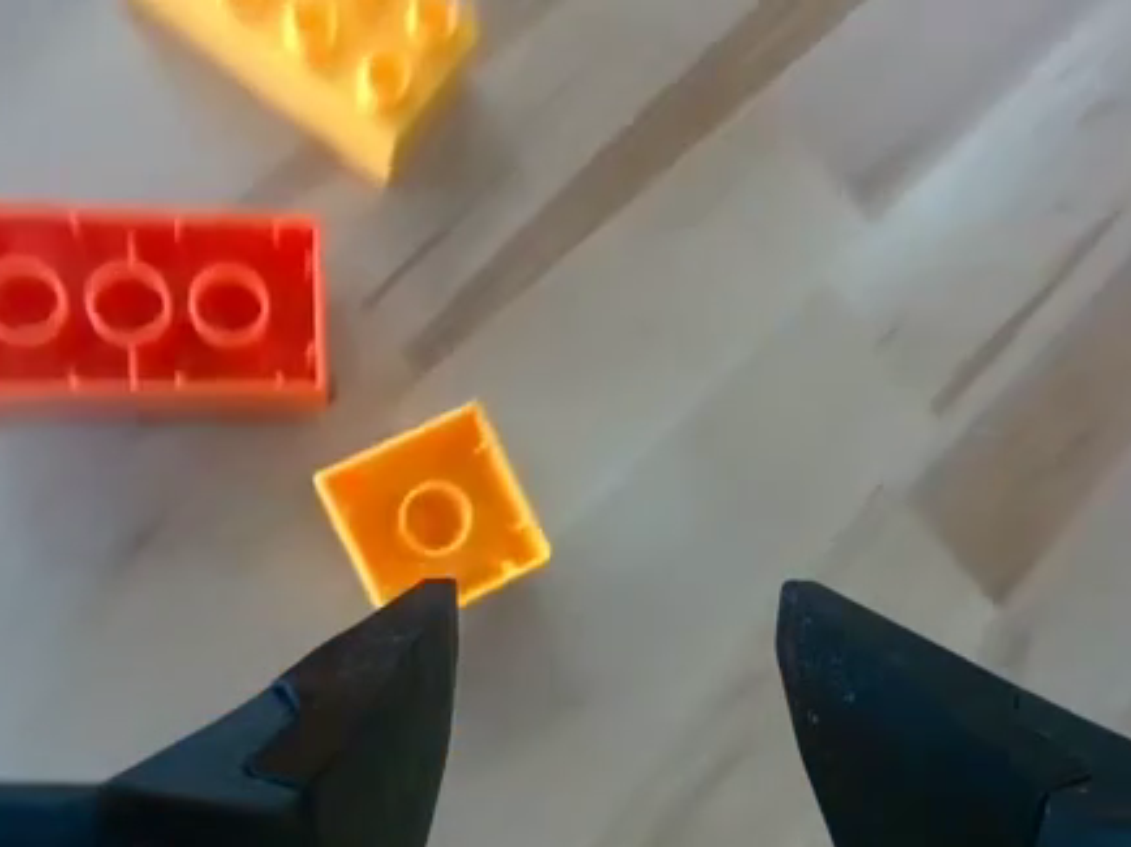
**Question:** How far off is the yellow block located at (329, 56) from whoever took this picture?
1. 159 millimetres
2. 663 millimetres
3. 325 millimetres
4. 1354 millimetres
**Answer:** 1. 159 millimetres

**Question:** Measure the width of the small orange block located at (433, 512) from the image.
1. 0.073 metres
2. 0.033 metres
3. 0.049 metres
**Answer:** 2. 0.033 metres

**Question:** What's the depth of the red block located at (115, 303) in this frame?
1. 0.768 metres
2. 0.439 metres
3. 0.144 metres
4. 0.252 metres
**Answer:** 3. 0.144 metres

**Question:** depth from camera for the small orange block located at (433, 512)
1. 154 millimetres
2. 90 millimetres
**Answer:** 1. 154 millimetres

